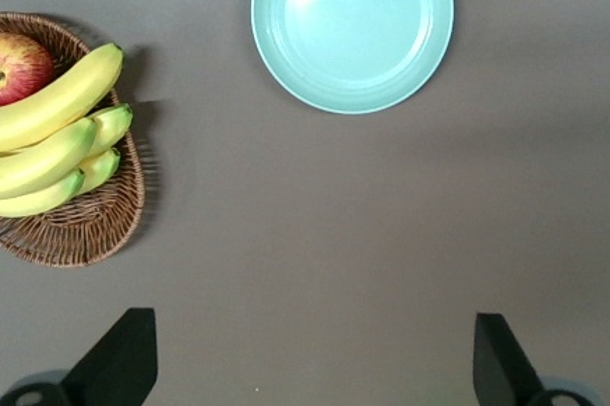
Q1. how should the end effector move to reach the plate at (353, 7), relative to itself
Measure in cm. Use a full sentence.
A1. Your fingertips get to the plate at (353, 7) if you move the hand 1.3 centimetres right, 16.2 centimetres up and 39.8 centimetres forward.

